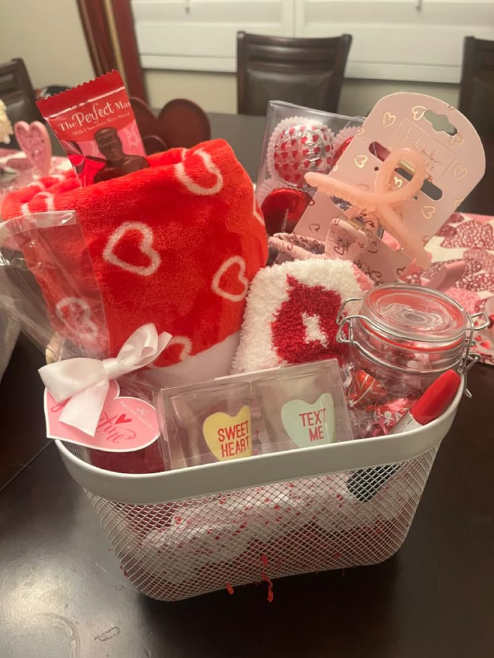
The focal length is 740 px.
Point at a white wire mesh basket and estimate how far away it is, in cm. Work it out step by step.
Pixel: (261, 511)
Endpoints: (110, 534), (425, 481)
Apparent size = √((425 − 110)² + (534 − 481)²) = 319 px
True size ≈ 20.5 cm
Distance = focal length × true size / apparent size = 740 × 20.5 / 319 = 47.6 cm
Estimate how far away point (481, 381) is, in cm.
66.1
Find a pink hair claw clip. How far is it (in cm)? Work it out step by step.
Pixel: (379, 202)
Endpoints: (311, 172), (429, 256)
Apparent size = √((429 − 311)² + (256 − 172)²) = 145 px
True size ≈ 11.6 cm
Distance = focal length × true size / apparent size = 740 × 11.6 / 145 = 59.2 cm
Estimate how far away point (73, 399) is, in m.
0.482
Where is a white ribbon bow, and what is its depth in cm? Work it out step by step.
Pixel: (99, 377)
Endpoints: (56, 401), (164, 331)
Apparent size = √((164 − 56)² + (401 − 331)²) = 129 px
True size ≈ 8.7 cm
Distance = focal length × true size / apparent size = 740 × 8.7 / 129 = 49.9 cm
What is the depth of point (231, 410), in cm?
50.0
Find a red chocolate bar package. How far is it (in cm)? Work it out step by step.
Pixel: (97, 128)
Endpoints: (74, 88), (123, 174)
Apparent size = √((123 − 74)² + (174 − 88)²) = 99 px
True size ≈ 7.1 cm
Distance = focal length × true size / apparent size = 740 × 7.1 / 99 = 53.1 cm
